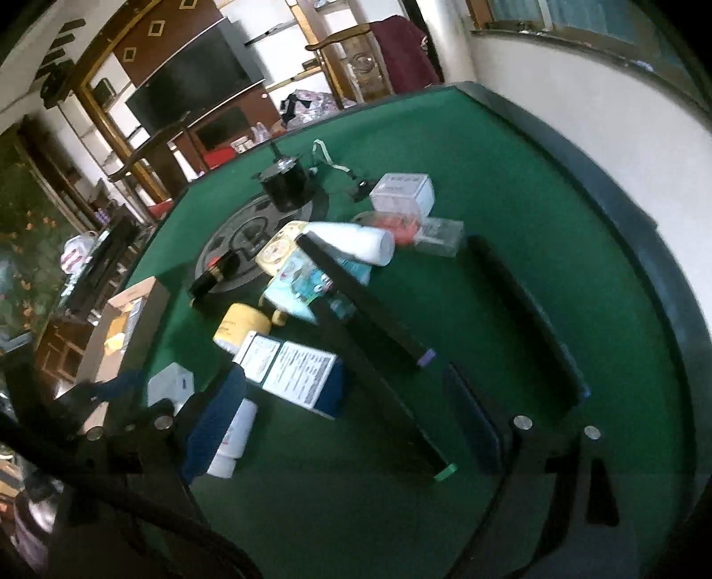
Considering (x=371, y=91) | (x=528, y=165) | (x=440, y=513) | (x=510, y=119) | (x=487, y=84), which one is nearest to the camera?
(x=440, y=513)

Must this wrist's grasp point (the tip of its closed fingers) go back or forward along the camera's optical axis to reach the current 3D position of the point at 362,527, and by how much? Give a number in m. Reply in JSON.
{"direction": "back", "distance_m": 0.025}

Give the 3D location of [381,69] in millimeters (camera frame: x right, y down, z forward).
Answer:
(163, -926, 845)

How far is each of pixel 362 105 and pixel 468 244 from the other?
0.520m

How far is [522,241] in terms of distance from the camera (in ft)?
0.554

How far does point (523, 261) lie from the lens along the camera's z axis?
0.522 feet

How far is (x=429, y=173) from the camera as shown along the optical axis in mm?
262

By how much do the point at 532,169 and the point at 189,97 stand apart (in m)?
2.351

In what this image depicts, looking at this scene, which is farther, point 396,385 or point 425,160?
point 425,160

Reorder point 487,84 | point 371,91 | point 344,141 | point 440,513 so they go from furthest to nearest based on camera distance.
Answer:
point 487,84 → point 371,91 → point 344,141 → point 440,513

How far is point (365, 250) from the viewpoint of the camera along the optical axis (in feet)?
0.633

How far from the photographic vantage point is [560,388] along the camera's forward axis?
10.5 centimetres

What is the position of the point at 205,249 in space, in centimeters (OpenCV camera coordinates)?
(-19.4, -6.3, 35.4)

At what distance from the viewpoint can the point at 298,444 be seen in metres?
0.147

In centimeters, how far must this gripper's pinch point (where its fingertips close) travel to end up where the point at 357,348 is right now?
3.4

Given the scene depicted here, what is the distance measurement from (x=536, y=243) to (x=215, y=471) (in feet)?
0.908

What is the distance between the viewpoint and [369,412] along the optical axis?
14.5cm

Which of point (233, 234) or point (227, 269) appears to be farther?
point (233, 234)

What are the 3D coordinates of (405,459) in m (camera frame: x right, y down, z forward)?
(0.033, 0.086, 0.121)

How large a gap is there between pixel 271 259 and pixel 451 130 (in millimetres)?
296

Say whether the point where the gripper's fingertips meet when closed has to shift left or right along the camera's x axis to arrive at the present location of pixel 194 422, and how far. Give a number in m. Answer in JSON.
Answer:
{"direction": "left", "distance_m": 0.045}

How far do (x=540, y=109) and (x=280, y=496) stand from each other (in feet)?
5.289

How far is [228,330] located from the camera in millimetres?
189

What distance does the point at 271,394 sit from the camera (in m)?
0.176

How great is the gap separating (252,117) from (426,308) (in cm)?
226.5

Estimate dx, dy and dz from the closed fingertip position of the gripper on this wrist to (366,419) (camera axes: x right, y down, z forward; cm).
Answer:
(1.3, 3.4, 1.4)

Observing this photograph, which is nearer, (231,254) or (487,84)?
(231,254)
